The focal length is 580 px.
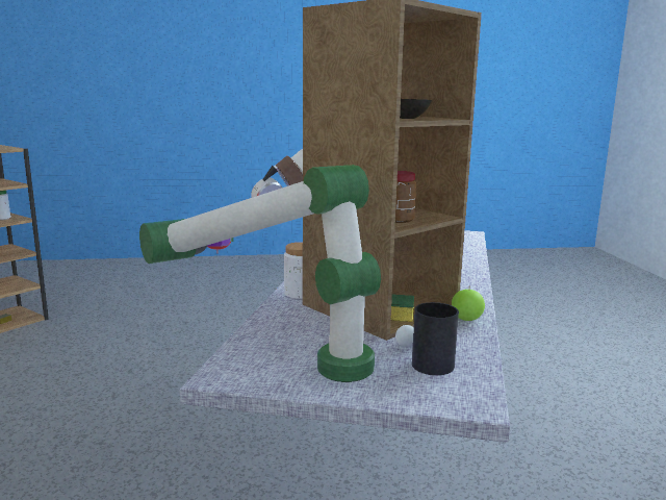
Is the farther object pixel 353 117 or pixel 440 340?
pixel 353 117

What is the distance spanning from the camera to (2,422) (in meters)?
2.016

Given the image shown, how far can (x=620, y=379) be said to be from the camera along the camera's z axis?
2.314 metres

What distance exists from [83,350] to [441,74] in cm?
202.3

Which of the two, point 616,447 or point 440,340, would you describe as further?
point 616,447

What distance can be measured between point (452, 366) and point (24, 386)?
1.862 meters

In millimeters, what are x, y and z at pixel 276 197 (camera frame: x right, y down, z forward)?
(-95, -89, 992)

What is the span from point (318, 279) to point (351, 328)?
0.098 meters

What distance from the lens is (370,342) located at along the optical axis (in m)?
1.136

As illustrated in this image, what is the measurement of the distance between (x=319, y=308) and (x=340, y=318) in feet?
1.042

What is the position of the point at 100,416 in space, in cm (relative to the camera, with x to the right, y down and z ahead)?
(-79.8, 57.1, 205.3)

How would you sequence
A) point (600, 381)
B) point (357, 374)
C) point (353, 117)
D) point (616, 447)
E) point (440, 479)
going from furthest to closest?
1. point (600, 381)
2. point (616, 447)
3. point (440, 479)
4. point (353, 117)
5. point (357, 374)

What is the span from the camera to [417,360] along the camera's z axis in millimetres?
1015

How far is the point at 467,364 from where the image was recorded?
104.7 cm

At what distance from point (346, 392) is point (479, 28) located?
745 mm

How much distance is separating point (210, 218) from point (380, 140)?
337 mm

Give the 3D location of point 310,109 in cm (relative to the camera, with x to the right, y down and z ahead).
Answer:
(-4.5, -28.6, 119.7)

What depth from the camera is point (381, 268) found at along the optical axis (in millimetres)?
1120

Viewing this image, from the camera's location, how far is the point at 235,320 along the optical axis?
2.890 m

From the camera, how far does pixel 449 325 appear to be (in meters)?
0.983

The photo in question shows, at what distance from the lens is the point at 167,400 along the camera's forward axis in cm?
215.4

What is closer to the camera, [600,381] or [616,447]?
[616,447]

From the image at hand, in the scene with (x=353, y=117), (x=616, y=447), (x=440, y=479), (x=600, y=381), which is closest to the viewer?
(x=353, y=117)
